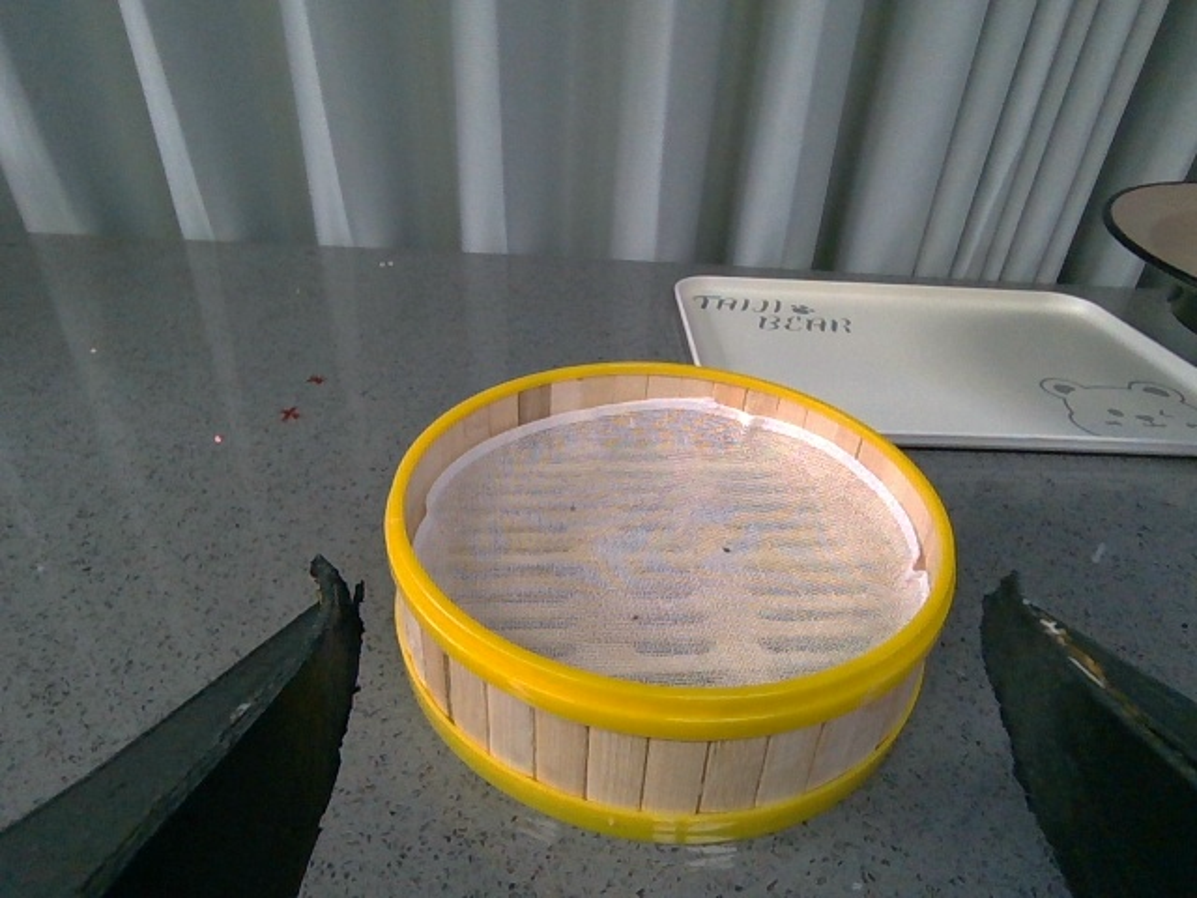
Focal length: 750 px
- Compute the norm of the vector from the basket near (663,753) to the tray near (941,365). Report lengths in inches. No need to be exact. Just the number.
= 18
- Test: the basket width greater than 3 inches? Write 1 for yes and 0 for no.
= 1
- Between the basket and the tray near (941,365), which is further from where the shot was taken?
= tray
